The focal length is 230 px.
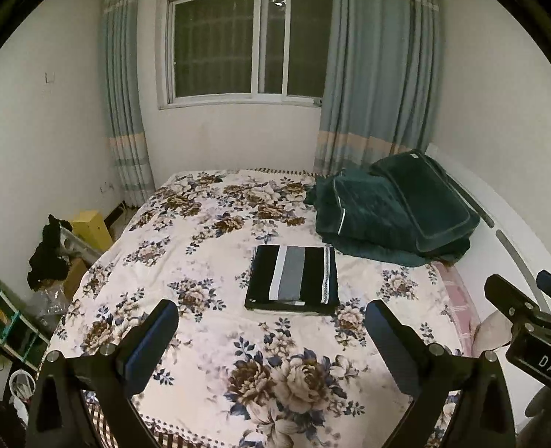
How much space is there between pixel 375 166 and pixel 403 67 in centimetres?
80.5

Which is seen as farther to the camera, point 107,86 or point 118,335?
point 107,86

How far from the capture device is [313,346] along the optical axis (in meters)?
0.633

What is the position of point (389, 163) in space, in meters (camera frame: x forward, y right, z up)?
(1.175, 0.668, 0.356)

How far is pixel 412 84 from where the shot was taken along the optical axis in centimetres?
115.4

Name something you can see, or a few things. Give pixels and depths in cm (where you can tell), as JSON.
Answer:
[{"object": "floral bed cover", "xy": [210, 250], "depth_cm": 94.8}, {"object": "folded garment", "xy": [292, 278], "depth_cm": 70.8}, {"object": "shelf", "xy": [15, 324]}]

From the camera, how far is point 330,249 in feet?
2.616

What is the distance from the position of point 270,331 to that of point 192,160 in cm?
158.8

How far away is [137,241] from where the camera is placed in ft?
3.138

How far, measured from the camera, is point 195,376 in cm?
52.0

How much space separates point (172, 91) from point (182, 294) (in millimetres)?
1696

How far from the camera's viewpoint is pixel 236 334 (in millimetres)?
651

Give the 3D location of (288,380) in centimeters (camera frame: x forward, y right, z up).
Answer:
(53.6, 3.9, -44.8)

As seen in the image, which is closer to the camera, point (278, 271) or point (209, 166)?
point (278, 271)

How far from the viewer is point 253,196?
128.4 cm

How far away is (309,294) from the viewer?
667 mm

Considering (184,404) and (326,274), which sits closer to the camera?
(184,404)

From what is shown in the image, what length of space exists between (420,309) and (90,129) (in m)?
2.515
